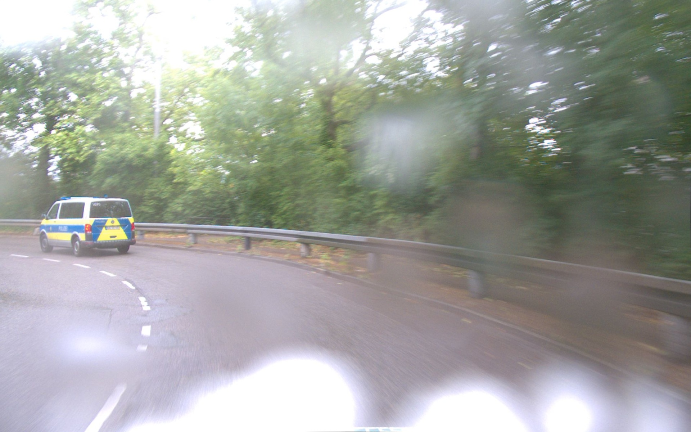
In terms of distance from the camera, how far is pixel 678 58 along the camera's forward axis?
6.89 metres

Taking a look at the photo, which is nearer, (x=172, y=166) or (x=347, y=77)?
(x=347, y=77)

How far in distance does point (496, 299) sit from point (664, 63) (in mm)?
3709

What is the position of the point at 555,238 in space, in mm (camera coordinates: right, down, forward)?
(4284, 522, 12197)

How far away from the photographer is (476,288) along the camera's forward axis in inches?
354

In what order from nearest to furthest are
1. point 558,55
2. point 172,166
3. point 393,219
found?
point 558,55
point 393,219
point 172,166

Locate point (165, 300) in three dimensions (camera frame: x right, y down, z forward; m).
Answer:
(-3.33, 1.49, 10.39)

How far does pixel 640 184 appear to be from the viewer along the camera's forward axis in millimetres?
8452

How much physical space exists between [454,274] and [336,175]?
25.9ft

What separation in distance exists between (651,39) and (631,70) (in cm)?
175

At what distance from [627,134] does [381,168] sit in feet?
31.8

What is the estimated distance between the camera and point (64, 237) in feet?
69.5

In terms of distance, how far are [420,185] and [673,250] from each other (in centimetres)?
778

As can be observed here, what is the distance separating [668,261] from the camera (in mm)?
7997

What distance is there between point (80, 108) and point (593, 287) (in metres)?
28.4

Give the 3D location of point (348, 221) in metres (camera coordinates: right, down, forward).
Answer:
(-0.09, 0.29, 18.50)

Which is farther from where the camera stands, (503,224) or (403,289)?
(503,224)

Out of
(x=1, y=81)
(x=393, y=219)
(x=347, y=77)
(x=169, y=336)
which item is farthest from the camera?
(x=1, y=81)

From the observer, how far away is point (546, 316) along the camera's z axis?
7292 mm

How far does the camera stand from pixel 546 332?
6462 mm

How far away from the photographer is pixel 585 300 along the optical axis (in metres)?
8.92

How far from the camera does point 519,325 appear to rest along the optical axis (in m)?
6.98

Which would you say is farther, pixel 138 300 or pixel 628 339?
pixel 138 300
